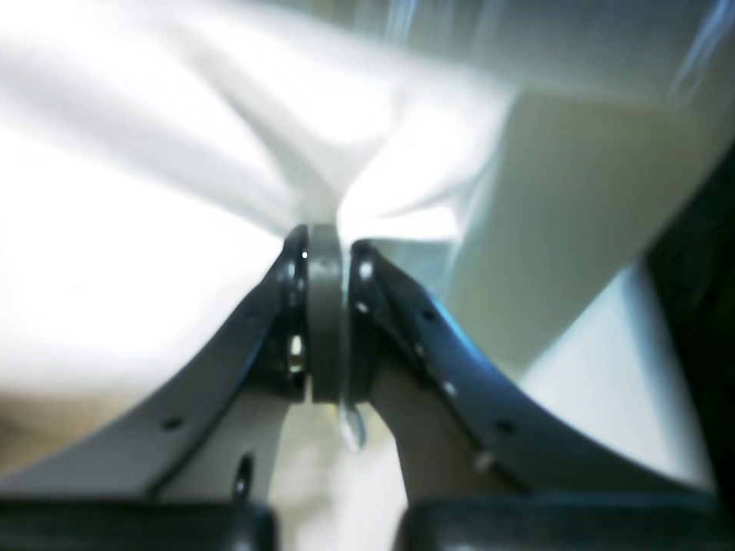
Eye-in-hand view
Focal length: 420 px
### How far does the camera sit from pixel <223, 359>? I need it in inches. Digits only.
2.9

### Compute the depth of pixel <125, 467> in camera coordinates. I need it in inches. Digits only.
2.0

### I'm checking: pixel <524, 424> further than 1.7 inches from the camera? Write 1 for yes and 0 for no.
1

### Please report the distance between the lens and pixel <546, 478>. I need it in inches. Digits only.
2.0

